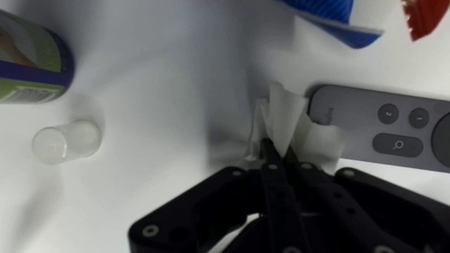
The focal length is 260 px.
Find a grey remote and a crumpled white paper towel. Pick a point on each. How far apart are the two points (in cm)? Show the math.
Grey remote: pixel (383, 127), depth: about 16.6 cm
Crumpled white paper towel: pixel (283, 112), depth: about 16.2 cm
Difference in the image plane: about 6.5 cm
Depth difference = 16.6 - 16.2 = 0.4 cm
Total distance = sqrt(difference in the image plane^2 + depth difference^2) = sqrt(6.5^2 + 0.4^2) = 6.5 cm
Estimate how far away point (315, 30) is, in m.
0.167
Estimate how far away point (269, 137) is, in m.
0.169
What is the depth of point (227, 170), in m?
0.120
